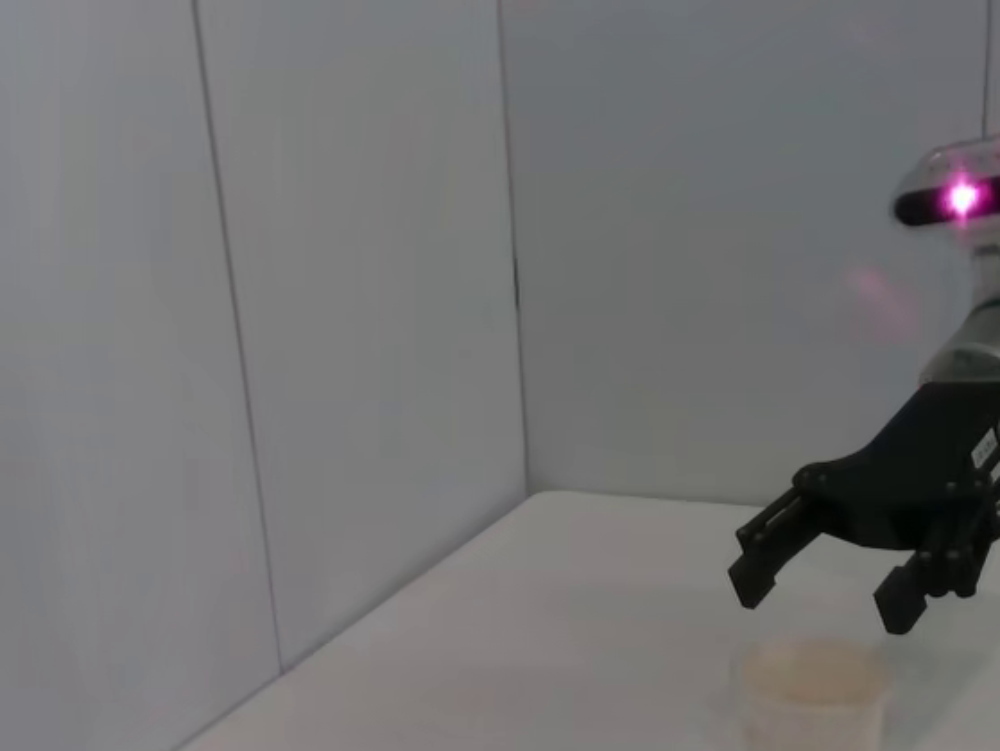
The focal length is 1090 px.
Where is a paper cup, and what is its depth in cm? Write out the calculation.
Location: (812, 744)
Endpoints: (744, 747), (880, 747)
Span in pixels = 880 - 744 = 136 px
True span ≈ 6.1 cm
Distance = focal length · true span / span in pixels = 1090 · 6.1 / 136 = 48.9 cm
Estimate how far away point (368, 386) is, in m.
0.790
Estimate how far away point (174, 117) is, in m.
0.600
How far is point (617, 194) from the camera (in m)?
0.969
